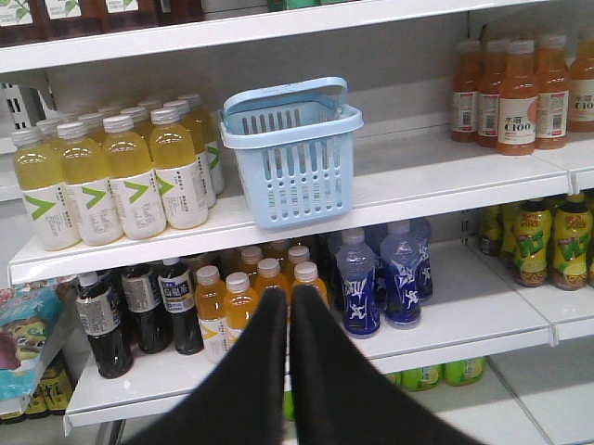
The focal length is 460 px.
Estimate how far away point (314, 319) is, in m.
0.10
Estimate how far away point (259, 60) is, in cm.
95.9
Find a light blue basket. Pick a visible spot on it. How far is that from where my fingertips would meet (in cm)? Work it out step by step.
Where the fingertips would meet: pixel (287, 318), depth ≈ 12.0 cm
Light blue basket: pixel (288, 132), depth ≈ 59.5 cm
Forward = object depth − fingertip depth = 59.5 − 12.0 = 47.5 cm
Right of the fingertips ≈ 0.2 cm
Down from the fingertips ≈ -12.5 cm
Total distance = √(forward² + right² + down²) = √(47.5² + 0.2² + (-12.5)²) = 49.1 cm
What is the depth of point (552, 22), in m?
0.99
